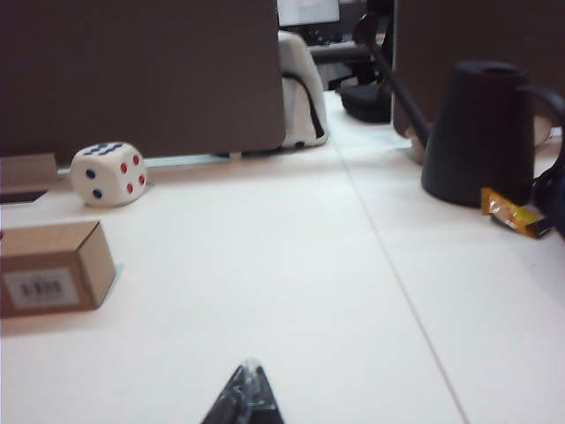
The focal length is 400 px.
Q1. Quick one: the surface at x=82, y=52 or the surface at x=76, y=403, which is farther out from the camera?
A1. the surface at x=82, y=52

Q2. What distance separates the surface at x=165, y=16 from the camera?
A2. 655 mm

Q3. What is the depth value of the surface at x=71, y=84?
A3. 697 mm

Q4. Distance between the surface at x=367, y=31 and the surface at x=363, y=276 please
A4. 471 mm

Q5. how far is it the surface at x=76, y=403 to the surface at x=71, y=84
A5. 586 mm

